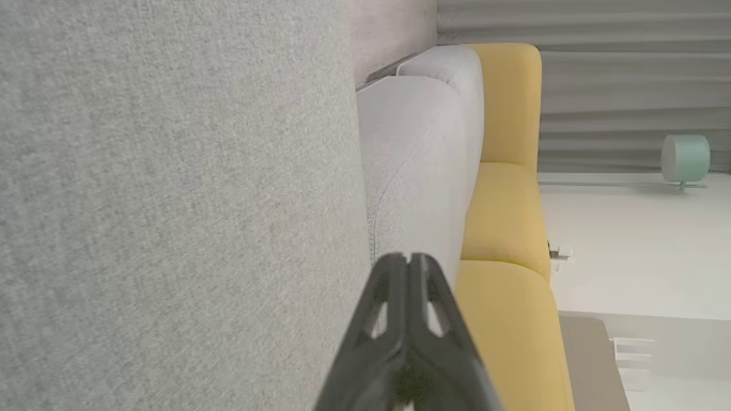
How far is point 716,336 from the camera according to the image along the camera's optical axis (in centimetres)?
184.1

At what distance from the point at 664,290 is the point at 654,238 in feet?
1.821

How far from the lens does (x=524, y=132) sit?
9.116ft

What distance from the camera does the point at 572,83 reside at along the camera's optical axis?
11.318ft

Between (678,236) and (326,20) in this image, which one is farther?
(678,236)

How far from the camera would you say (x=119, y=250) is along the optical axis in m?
0.149

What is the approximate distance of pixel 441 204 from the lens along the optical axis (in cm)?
100.4

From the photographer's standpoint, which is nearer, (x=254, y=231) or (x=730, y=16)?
(x=254, y=231)

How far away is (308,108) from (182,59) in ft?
0.360

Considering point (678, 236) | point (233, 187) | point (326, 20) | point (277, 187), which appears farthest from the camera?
point (678, 236)

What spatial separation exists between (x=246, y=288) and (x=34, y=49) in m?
0.116

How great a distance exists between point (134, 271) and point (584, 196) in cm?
333.7

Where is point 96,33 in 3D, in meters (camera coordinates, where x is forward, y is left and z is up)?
(0.143, 0.070, 0.045)

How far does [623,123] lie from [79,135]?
382.7 centimetres

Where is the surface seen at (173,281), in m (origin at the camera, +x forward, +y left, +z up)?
(0.171, 0.061, -0.024)

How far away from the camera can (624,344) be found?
6.027ft

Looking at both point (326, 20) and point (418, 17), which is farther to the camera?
point (418, 17)

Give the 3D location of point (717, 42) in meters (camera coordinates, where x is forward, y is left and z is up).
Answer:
(3.147, -2.213, 1.037)

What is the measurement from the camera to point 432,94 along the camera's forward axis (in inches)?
52.26

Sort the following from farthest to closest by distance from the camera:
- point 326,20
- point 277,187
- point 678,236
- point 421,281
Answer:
point 678,236 → point 326,20 → point 277,187 → point 421,281

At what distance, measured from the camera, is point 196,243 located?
0.182 m

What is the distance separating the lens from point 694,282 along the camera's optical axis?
2080 millimetres

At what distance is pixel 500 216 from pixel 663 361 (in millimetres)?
851
